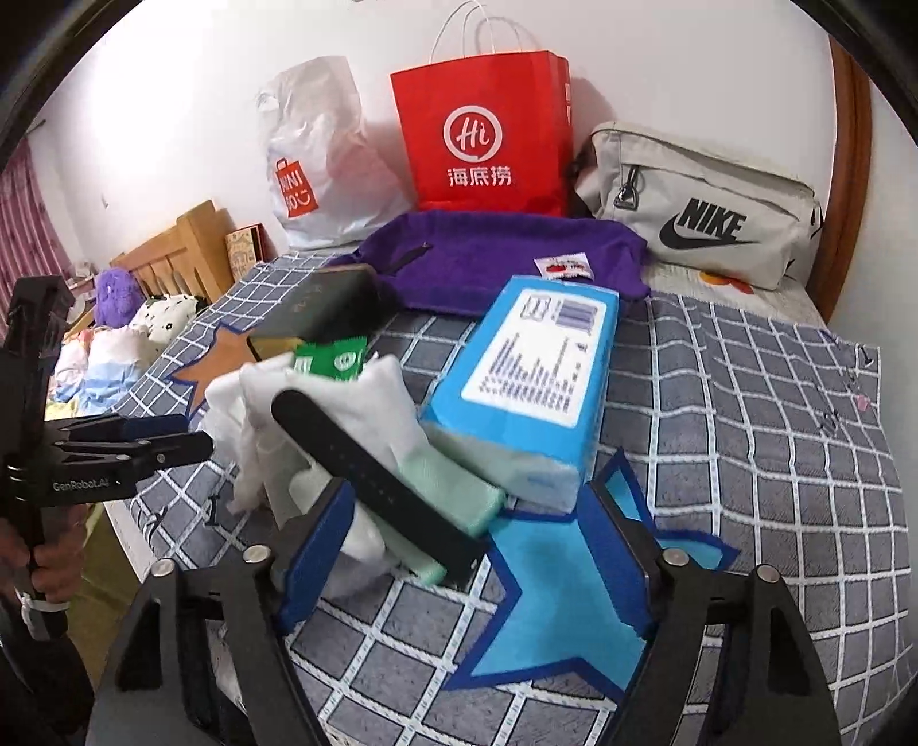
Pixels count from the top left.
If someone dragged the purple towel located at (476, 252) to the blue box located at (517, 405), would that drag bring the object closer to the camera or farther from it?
closer
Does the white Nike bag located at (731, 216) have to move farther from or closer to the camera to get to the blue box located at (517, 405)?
closer
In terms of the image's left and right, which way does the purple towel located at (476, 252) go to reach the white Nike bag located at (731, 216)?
right
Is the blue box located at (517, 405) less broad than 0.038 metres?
no
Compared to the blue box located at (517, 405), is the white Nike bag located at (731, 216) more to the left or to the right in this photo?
right
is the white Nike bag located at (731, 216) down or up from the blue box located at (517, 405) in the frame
up
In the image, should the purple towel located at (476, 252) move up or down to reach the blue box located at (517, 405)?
down
